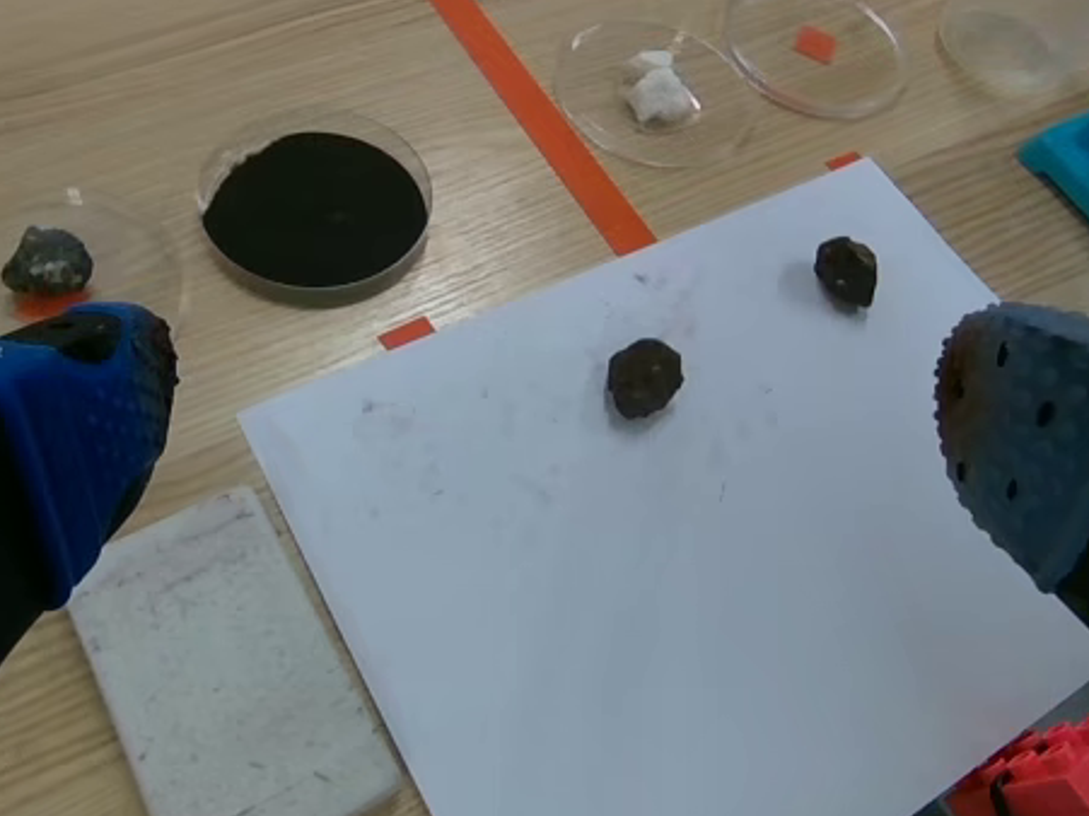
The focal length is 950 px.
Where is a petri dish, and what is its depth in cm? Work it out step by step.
Position in the image: (810, 44)
Edge pixels: (725, 32), (907, 69)
Size in the image = √((907 − 725)² + (69 − 32)²) = 186 px
Real size ≈ 9.1 cm
Depth = focal length × real size ÷ size in the image = 950 × 9.1 ÷ 186 = 46.5 cm
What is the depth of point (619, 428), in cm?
33.4
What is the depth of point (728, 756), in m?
0.281
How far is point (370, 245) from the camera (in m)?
0.357
